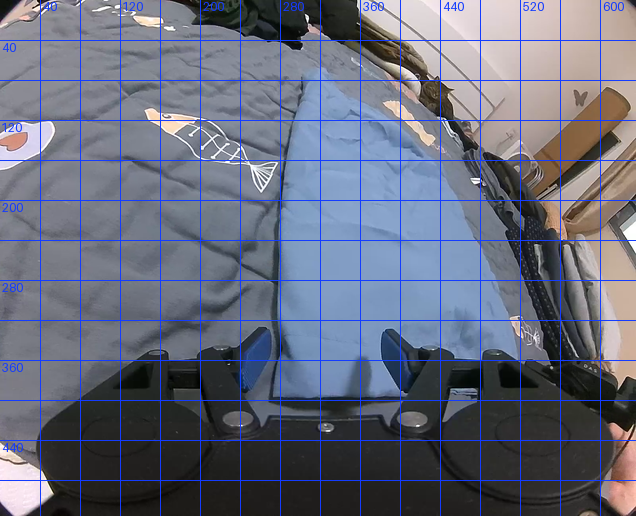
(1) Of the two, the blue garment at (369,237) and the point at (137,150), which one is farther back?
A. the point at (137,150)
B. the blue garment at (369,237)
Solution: B. the blue garment at (369,237)
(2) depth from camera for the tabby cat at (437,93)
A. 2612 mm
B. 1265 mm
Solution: B. 1265 mm
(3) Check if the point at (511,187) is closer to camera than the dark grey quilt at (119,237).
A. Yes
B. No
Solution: B. No
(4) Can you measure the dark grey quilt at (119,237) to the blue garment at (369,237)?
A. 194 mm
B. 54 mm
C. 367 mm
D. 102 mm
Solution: A. 194 mm
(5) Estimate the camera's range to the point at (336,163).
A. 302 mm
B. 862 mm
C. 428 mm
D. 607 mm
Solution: A. 302 mm
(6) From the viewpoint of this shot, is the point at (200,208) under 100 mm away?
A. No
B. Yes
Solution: A. No
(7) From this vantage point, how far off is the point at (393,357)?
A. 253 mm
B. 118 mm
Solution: B. 118 mm
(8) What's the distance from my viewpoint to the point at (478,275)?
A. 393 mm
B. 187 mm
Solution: A. 393 mm
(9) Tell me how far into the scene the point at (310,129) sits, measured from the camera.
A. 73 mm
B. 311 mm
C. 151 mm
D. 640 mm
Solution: B. 311 mm
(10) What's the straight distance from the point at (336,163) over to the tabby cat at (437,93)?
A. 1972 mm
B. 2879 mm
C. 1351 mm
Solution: C. 1351 mm
